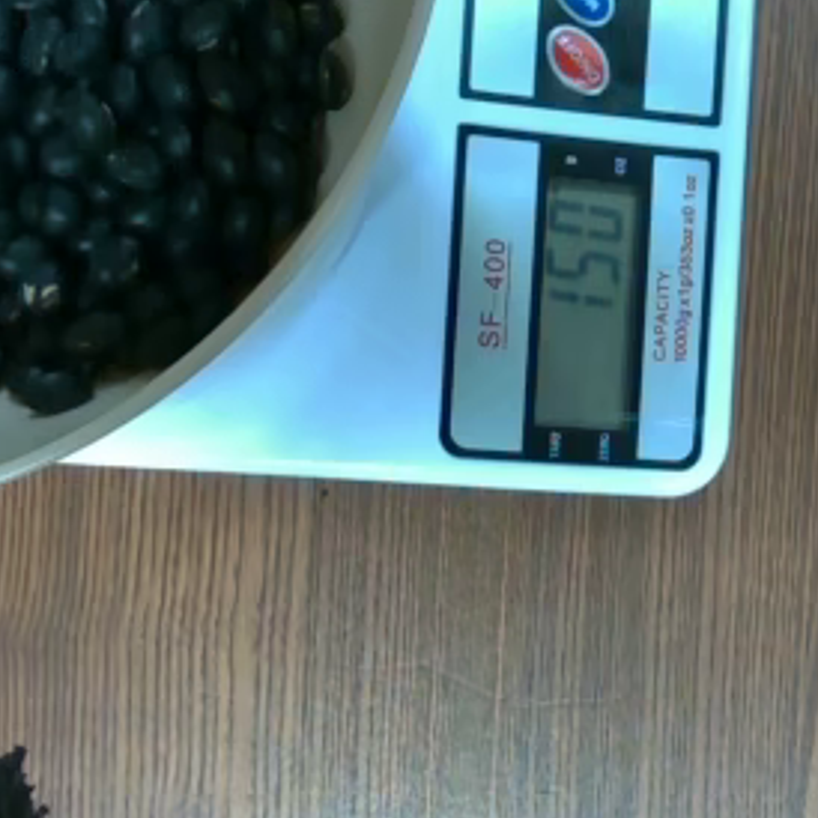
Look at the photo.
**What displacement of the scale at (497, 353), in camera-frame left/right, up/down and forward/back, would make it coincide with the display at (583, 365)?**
18 millimeters to the right, then 2 millimeters down, then 3 millimeters forward

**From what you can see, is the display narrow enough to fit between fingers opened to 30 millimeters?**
yes

